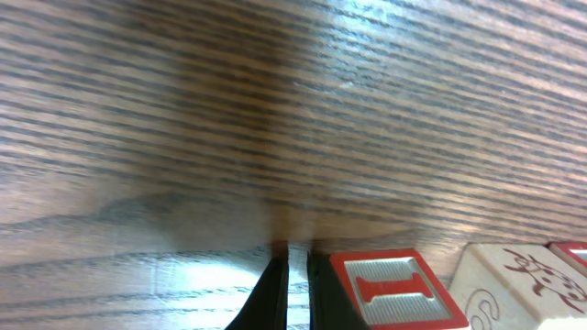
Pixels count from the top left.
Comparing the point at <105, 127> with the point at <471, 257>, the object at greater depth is the point at <471, 257>.
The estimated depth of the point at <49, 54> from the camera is 67 millimeters.
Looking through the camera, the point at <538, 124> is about 84 millimeters away.
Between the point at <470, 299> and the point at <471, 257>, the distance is 13 millimeters.
